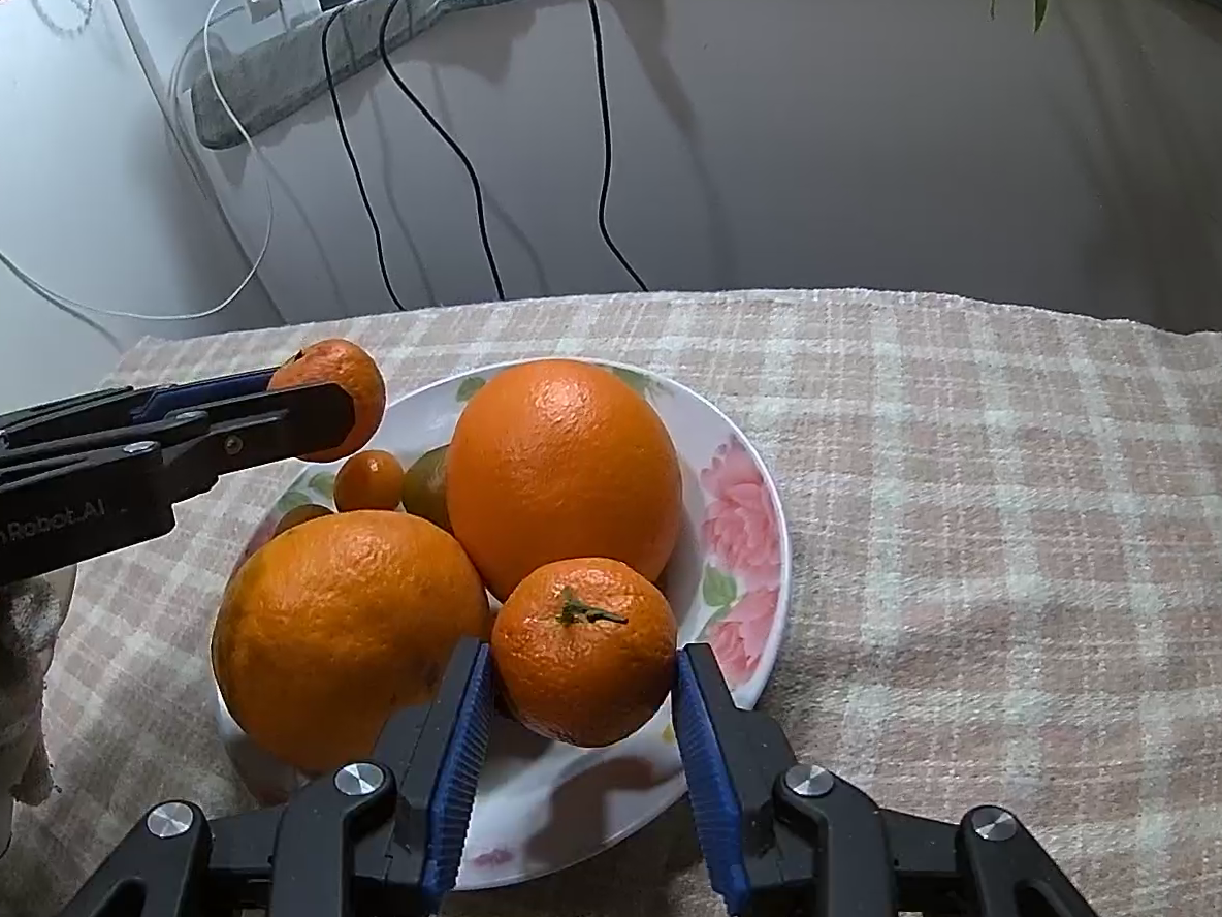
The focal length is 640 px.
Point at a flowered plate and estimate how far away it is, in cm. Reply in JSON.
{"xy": [763, 507], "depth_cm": 16.6}
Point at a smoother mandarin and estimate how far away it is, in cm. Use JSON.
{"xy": [584, 650], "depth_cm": 10.9}
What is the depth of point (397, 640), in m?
0.129
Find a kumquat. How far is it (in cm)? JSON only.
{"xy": [370, 479], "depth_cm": 20.5}
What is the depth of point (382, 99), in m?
0.427
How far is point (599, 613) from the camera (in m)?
0.112
